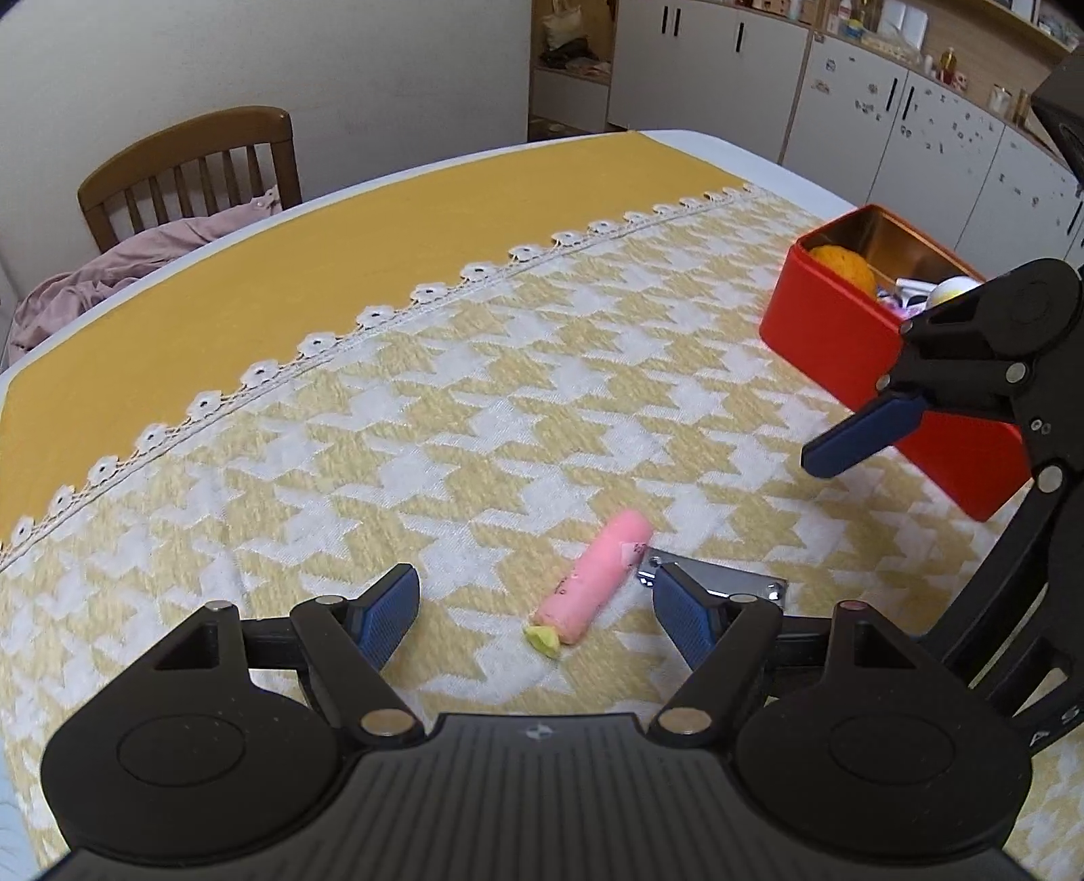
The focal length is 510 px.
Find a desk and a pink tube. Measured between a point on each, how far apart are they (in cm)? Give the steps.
Desk: at (421, 434), depth ≈ 21.9 cm
Pink tube: at (600, 577), depth ≈ 17.0 cm
Gap across the image ≈ 8.9 cm
Depth gap = 21.9 - 17.0 = 4.9 cm
Distance = √(gap across the image² + depth gap²) = √(8.9² + 4.9²) = 10.2 cm
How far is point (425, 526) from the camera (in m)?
0.19
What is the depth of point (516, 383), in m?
0.24
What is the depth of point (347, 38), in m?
0.72
